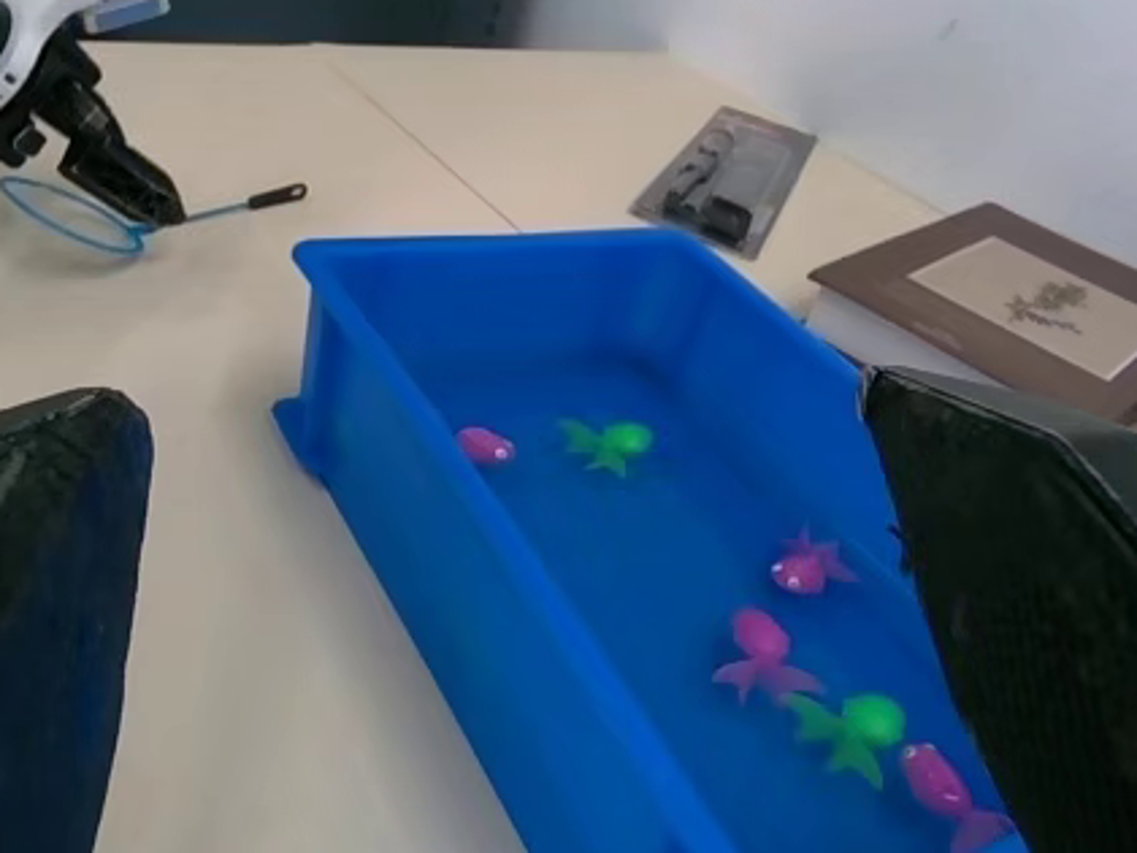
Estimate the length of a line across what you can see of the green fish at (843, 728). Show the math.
True span ≈ 3.5 cm
Opposite edges: (782, 706), (891, 746)
Apparent span = √((891 − 782)² + (746 − 706)²) = 116 px
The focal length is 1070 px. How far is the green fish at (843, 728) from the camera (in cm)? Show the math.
Distance = focal length × true span ÷ apparent span = 1070 × 3.5 ÷ 116 = 32.3 cm
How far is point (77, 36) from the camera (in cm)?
46.3
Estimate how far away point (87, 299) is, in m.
0.46
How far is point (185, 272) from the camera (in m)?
0.50
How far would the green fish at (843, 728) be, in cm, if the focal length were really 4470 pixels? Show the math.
Distance = focal length × true span ÷ apparent span = 4470 × 3.5 ÷ 116 = 134.9 cm
